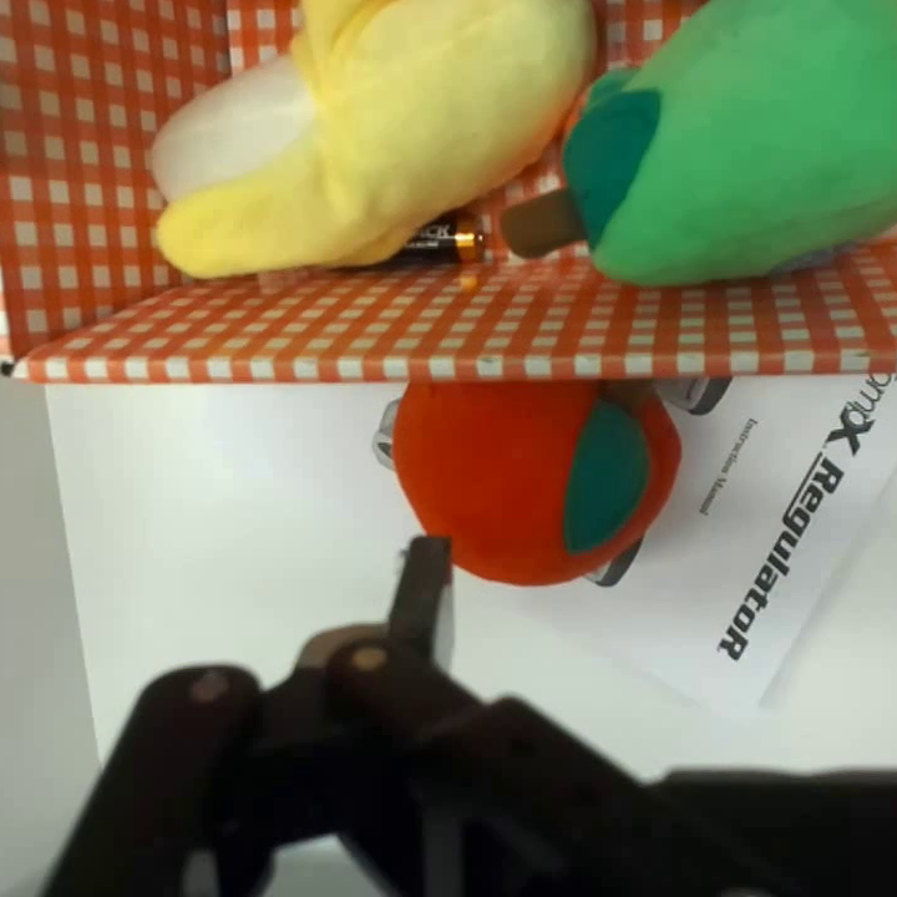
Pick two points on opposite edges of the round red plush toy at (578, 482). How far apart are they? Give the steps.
Physical size ≈ 7.7 cm
Edges: (402, 486), (676, 481)
Size in the image = √((676 − 402)² + (486 − 481)²) = 274 px
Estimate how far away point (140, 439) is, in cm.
33.8
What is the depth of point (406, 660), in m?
0.116
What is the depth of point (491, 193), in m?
0.266
